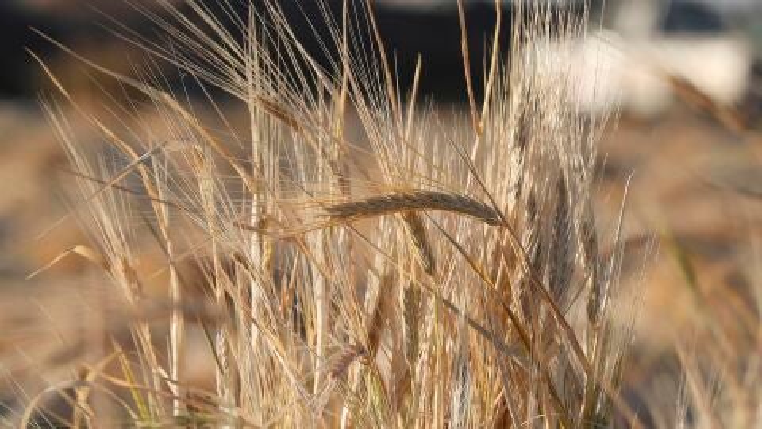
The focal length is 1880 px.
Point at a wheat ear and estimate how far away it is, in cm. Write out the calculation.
Location: (415, 205)
Edges: (327, 207), (499, 212)
Apparent span = √((499 − 327)² + (212 − 207)²) = 172 px
Physical span ≈ 8.0 cm
Distance from the camera = focal length × physical span ÷ apparent span = 1880 × 8.0 ÷ 172 = 87.4 cm
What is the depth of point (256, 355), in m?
0.972
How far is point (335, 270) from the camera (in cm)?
96.5
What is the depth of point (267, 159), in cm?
95.0
